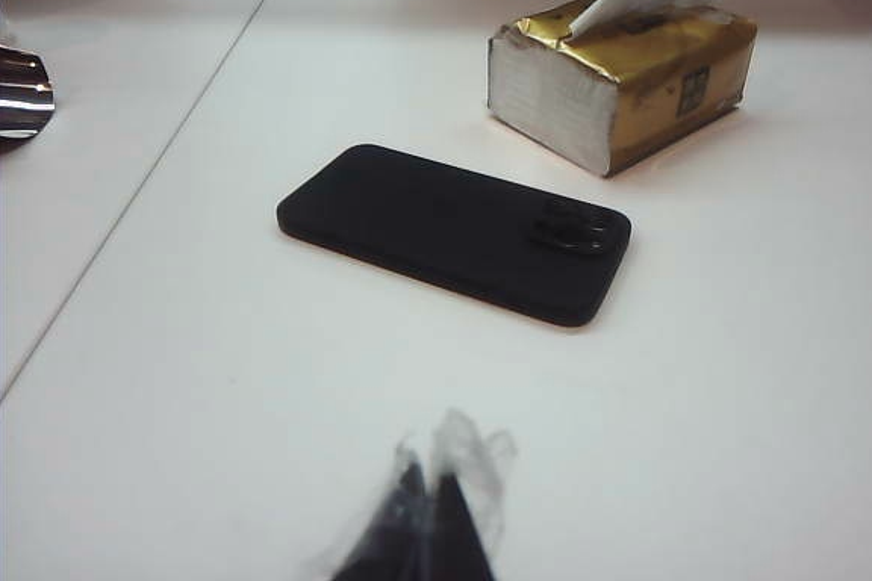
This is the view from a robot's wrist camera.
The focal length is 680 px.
Fingertips to the box seen at (607, 96), what's the distance?
A) 28.4 cm
B) 20.2 cm
A

Along the approach axis only, how far from the fingertips to the phone seen at (523, 248)?
A) 42.7 cm
B) 20.2 cm
B

Relative to the gripper, how far over to the left or right is the phone seen at (523, 248)?
A) 2.0 cm right
B) 2.0 cm left
A

